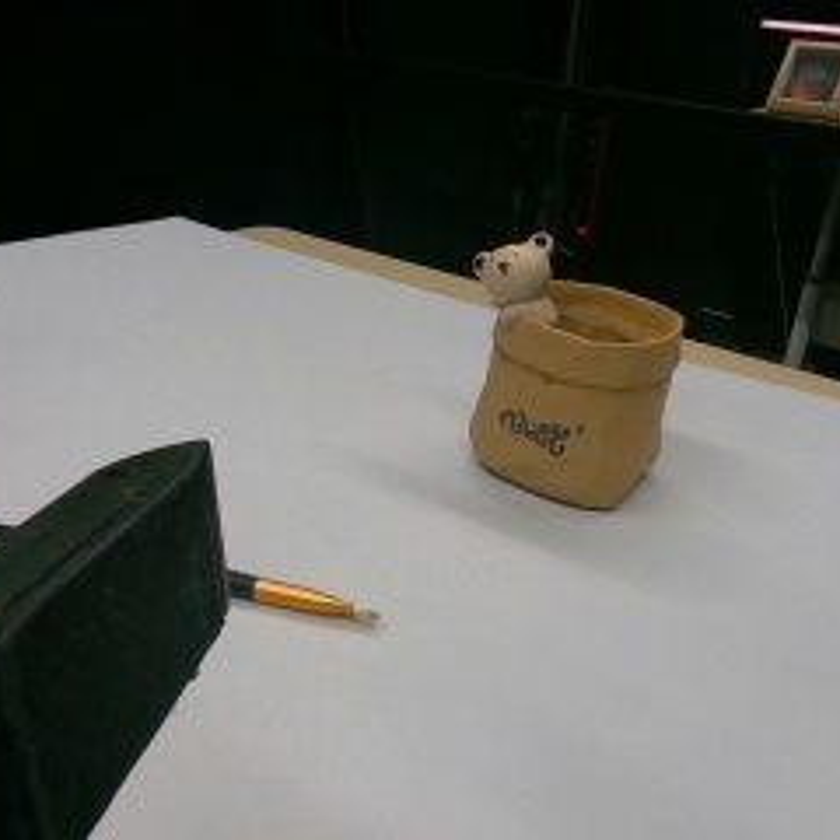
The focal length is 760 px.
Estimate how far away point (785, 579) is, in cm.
29.2
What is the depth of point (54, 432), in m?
0.340
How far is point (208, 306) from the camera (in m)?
0.496
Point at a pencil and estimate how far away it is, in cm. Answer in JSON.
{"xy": [250, 586], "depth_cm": 25.2}
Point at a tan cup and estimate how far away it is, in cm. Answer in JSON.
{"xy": [568, 411], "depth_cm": 30.2}
